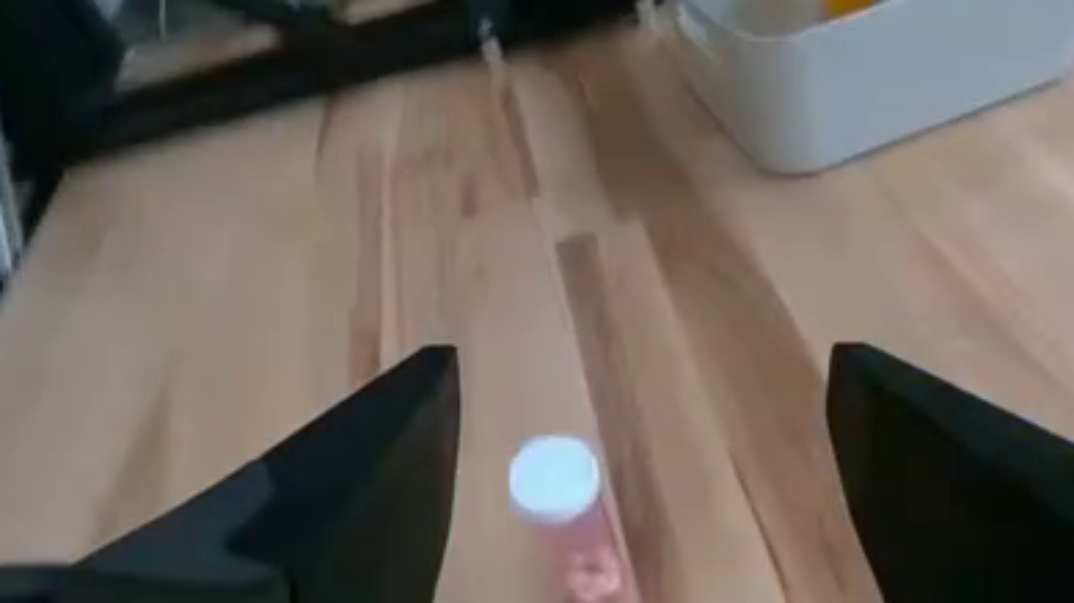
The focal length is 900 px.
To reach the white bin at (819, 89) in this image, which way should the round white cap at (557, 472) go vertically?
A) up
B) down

A

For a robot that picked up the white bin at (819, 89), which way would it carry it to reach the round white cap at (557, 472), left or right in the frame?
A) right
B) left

B

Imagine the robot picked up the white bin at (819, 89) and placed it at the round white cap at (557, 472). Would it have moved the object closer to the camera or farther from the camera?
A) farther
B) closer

B

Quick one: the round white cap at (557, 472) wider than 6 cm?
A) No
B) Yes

A

